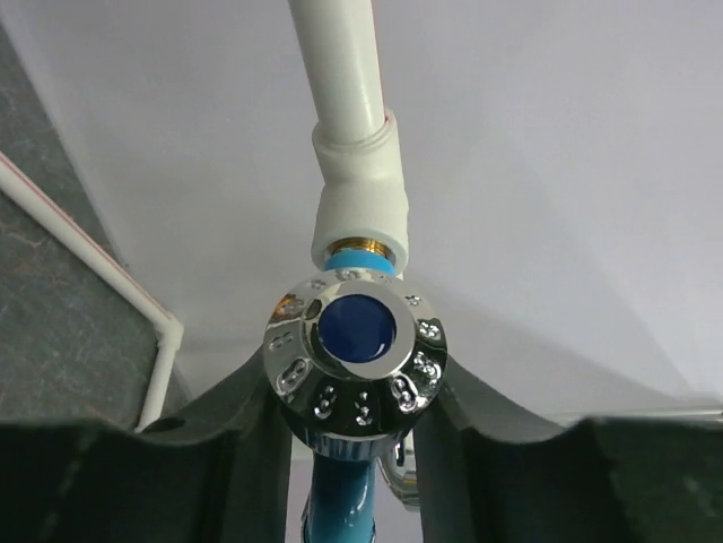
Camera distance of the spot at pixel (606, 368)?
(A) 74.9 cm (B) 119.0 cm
(A) 74.9 cm
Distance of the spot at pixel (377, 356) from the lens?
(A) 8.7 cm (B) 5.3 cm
(A) 8.7 cm
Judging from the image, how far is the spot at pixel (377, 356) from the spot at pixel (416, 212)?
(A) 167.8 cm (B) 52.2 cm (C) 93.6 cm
(B) 52.2 cm
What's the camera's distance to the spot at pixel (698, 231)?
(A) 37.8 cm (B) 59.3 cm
(B) 59.3 cm
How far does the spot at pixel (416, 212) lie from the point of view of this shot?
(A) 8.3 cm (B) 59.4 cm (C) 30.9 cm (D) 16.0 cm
(B) 59.4 cm
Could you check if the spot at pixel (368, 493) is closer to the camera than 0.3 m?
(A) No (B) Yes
(B) Yes
